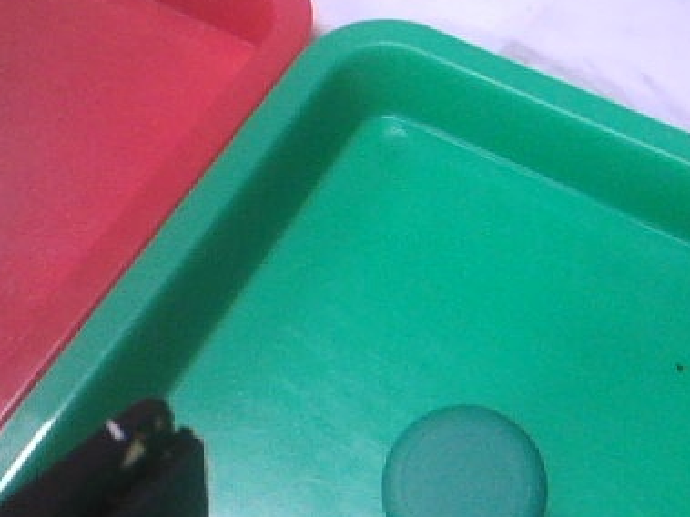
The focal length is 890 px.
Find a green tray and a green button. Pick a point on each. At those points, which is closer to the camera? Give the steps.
Green tray: pixel (436, 226), depth: about 32.4 cm
Green button: pixel (463, 481), depth: about 20.6 cm
Comparison: 20.6 < 32.4
Closer: green button
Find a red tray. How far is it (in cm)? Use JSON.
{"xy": [84, 42], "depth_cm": 36.1}
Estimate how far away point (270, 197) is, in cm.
31.0
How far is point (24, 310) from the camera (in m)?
0.302
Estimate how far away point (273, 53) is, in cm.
32.4
